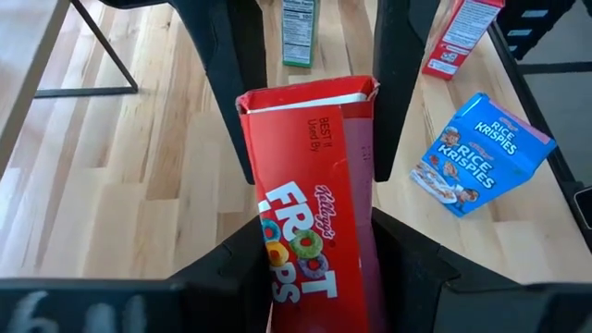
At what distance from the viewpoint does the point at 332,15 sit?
476 millimetres

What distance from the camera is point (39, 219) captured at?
0.327m

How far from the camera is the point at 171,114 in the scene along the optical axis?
0.390 metres

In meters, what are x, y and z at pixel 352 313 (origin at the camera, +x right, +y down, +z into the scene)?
(0.013, 0.034, 0.071)

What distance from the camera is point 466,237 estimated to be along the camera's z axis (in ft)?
1.077

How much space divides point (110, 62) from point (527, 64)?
188.1 cm

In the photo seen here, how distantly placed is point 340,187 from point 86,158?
39.4 cm

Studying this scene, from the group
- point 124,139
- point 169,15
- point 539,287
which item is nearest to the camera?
point 539,287

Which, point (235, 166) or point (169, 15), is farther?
point (169, 15)

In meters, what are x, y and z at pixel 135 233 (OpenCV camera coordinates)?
(-0.176, 0.070, 0.323)

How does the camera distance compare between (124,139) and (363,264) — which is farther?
(124,139)

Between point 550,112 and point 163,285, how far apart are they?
185.8 cm

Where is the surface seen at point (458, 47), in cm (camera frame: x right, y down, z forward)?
(20.1, -15.2, 37.2)

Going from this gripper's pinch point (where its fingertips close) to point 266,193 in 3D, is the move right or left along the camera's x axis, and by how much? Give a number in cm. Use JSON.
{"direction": "left", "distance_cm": 1.8}

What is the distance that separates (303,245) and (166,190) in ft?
1.029

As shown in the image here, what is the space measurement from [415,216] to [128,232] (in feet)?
1.044

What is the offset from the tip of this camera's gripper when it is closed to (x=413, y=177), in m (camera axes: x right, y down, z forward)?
(0.127, -0.009, 0.244)

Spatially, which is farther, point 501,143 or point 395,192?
point 395,192

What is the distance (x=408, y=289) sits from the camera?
0.232 feet

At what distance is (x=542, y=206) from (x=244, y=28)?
15.83 inches

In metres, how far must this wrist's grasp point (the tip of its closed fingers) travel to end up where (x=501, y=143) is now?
0.201

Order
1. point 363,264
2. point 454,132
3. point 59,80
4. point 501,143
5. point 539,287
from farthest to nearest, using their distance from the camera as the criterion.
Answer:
point 59,80, point 454,132, point 501,143, point 363,264, point 539,287

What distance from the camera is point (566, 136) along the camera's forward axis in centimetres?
135.2

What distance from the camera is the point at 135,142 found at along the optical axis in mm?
370

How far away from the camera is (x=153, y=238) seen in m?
0.321

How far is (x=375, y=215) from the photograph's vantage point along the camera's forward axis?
9.7 cm

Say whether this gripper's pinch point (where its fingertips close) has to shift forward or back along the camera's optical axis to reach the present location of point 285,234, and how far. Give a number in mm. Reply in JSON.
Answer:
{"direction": "back", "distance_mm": 37}
